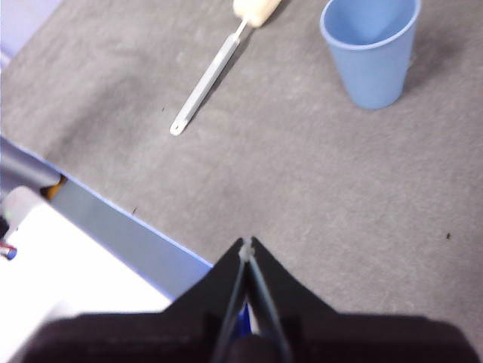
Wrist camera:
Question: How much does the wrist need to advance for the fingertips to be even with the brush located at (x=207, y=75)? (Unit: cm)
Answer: Approximately 38.0cm.

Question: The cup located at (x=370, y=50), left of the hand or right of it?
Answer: Right.

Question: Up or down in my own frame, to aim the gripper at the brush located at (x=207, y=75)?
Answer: Up.

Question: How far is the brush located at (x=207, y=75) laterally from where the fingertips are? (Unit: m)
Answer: Left: 0.055m.

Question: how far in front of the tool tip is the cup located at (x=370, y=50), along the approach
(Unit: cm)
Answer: Approximately 18.8cm.

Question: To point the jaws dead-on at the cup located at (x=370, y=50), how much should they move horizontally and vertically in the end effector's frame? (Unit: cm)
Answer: Right: 10.3cm / up: 7.0cm.

